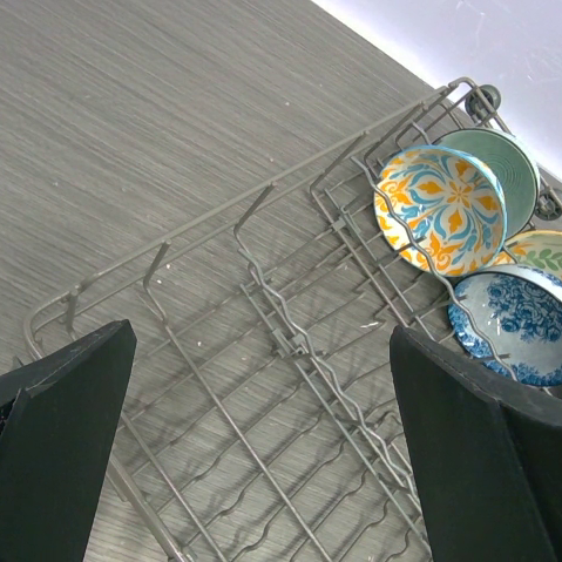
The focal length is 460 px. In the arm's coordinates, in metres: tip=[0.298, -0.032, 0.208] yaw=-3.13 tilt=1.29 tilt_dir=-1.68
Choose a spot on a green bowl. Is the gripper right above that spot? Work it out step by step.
Green bowl: at (498, 150)
Going straight down, the gripper lands at: (152, 403)
Gap right in the image ≈ 0.248 m
Gap up in the image ≈ 0.211 m
Image right, in the arm's axes = (cos(yaw), sin(yaw)) = (cos(-3.13), sin(-3.13)) = (-1.000, -0.012)
Image up, in the arm's axes = (-sin(yaw), cos(yaw)) = (0.012, -1.000)
Move = gap right · image right + gap up · image up = 0.248 · (-1.000, -0.012) + 0.211 · (0.012, -1.000) = (-0.245, -0.214) m
New position = tip + move = (0.298, -0.032) + (-0.245, -0.214) = (0.053, -0.246) m
Distance to move = √((-0.245)² + (-0.214)²) = 0.325 m
Lined up (within 0.02 m)? 0.325 ≥ 0.02, so no
